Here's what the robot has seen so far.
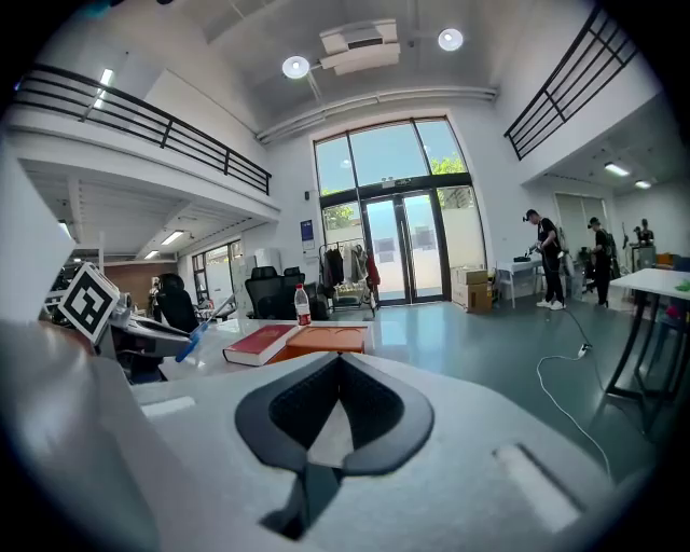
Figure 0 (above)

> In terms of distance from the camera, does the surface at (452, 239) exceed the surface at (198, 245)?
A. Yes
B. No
B
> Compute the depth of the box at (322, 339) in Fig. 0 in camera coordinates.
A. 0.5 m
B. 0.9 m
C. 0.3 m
A
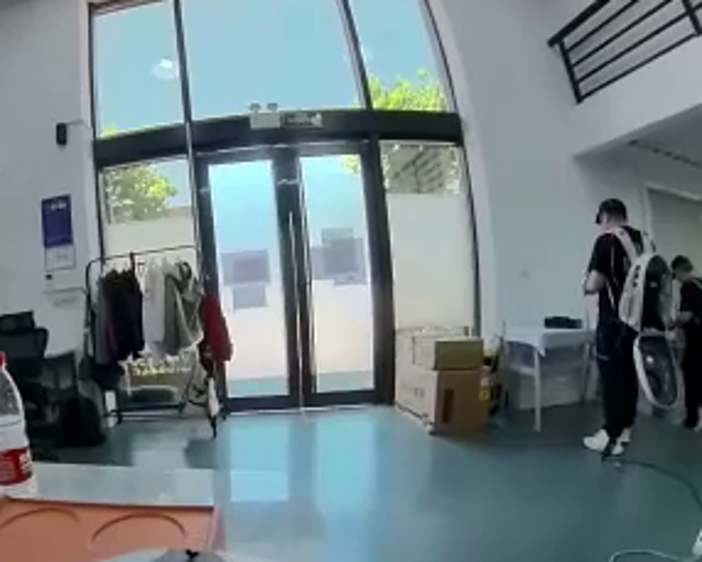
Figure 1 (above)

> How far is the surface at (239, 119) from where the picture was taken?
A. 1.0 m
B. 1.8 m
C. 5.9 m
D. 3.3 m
D
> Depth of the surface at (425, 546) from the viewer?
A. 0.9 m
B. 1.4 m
B
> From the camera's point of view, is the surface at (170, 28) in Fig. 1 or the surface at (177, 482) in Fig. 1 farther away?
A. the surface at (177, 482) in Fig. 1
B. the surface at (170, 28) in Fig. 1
B
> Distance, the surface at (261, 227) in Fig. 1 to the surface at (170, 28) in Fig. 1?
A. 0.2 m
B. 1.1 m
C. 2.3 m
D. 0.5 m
C
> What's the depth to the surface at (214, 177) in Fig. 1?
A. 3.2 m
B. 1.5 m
A
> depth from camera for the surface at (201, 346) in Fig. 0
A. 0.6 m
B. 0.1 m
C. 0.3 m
A
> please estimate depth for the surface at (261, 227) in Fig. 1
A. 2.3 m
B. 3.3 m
B
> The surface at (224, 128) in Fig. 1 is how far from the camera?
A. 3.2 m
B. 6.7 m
A
